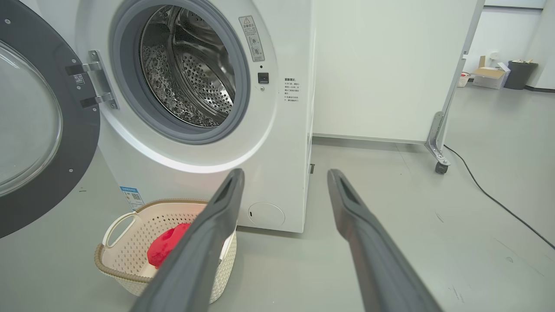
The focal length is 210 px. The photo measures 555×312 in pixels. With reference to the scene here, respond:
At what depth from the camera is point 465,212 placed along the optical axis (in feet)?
2.295

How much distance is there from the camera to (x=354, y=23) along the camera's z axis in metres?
0.821

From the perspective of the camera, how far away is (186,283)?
0.052 m

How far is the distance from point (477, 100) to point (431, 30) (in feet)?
5.348

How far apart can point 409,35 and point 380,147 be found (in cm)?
53.3

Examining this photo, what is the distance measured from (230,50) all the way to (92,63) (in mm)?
324

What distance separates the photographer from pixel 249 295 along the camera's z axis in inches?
19.23

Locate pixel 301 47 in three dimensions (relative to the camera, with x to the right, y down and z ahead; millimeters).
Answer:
(43, -186, 366)

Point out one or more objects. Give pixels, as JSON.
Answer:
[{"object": "dark bin", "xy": [520, 73]}]

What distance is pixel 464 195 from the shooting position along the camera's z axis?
2.563 ft

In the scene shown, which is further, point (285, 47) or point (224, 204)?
point (285, 47)

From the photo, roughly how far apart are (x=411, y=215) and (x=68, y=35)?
103.4cm

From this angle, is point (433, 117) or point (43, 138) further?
point (433, 117)

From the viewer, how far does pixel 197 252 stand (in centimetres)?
6.0

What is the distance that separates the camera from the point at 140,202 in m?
0.659

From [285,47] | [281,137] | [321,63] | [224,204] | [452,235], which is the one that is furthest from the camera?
[321,63]

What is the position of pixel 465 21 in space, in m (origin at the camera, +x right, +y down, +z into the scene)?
(0.701, -0.498, 0.746)

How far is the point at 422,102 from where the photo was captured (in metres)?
0.928
